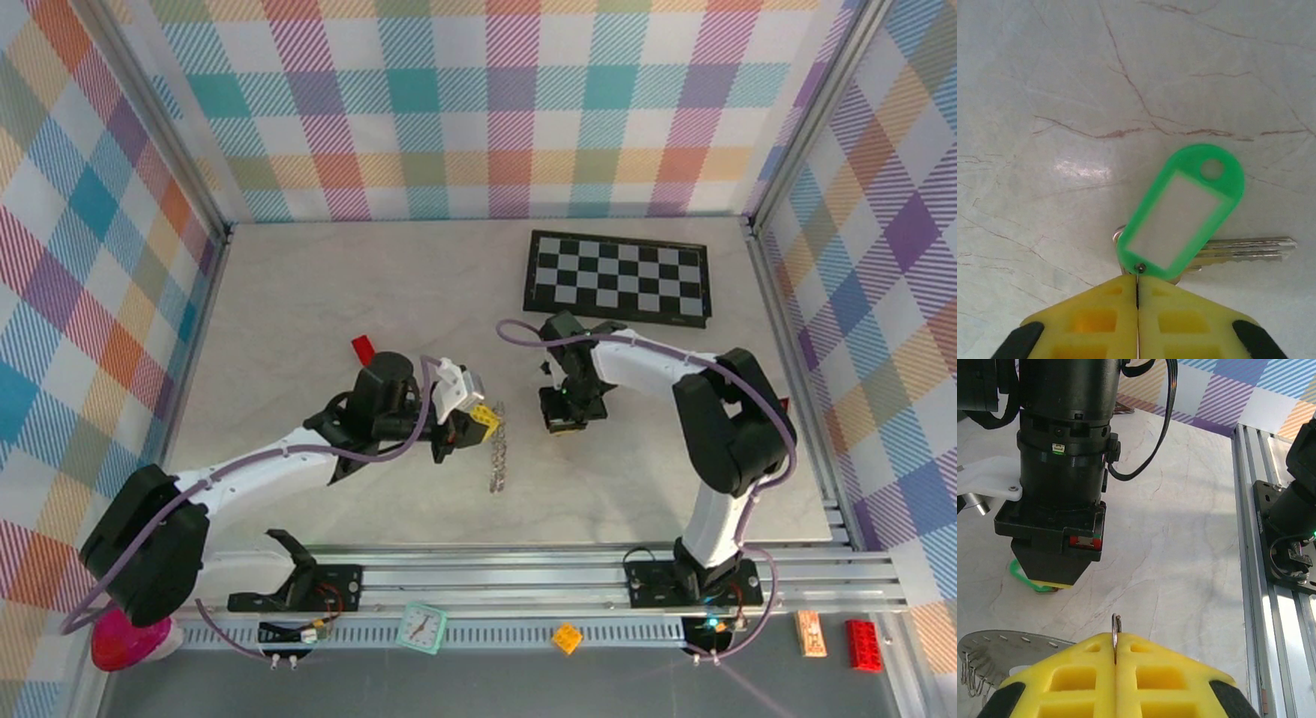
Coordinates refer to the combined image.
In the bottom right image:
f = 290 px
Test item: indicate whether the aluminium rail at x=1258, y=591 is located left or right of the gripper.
right

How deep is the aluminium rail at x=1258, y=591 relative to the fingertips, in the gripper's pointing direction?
198 millimeters

